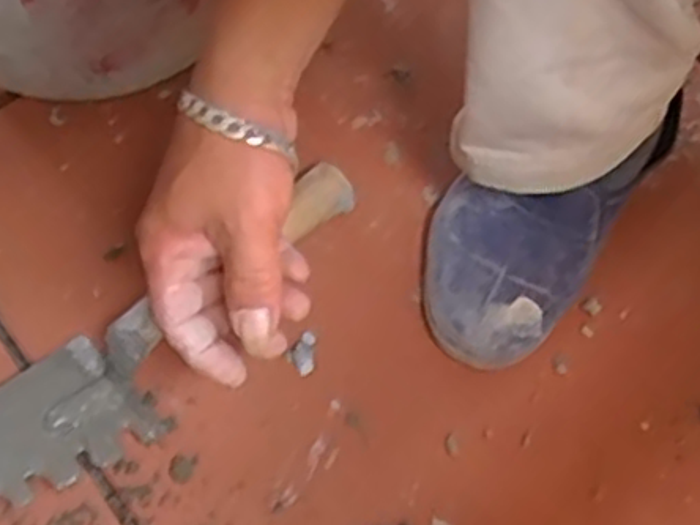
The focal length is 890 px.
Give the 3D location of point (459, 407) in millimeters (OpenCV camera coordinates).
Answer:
(65, 87, 542)

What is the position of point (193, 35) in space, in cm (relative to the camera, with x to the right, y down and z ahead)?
(-10.8, -15.7, 60.4)

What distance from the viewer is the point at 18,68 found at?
584 mm

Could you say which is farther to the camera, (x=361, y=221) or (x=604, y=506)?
(x=361, y=221)

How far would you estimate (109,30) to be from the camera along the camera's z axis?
55.5 centimetres

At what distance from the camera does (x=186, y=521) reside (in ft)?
1.65

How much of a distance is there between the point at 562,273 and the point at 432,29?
0.24m

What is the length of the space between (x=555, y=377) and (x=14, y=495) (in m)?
0.32

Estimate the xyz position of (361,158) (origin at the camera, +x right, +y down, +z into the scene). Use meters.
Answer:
(0.008, -0.071, 0.606)

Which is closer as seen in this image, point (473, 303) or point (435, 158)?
point (473, 303)

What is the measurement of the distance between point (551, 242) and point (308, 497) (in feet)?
0.67

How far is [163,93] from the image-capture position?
2.050 ft

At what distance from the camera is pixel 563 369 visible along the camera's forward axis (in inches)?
21.81

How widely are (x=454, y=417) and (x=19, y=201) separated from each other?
0.32m

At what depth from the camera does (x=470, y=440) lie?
1.748 ft

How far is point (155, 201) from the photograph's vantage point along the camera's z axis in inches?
15.53

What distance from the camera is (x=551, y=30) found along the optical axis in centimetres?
40.1

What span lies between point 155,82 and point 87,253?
0.448 ft

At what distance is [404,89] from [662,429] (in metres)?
0.28

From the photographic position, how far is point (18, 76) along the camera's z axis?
1.943ft
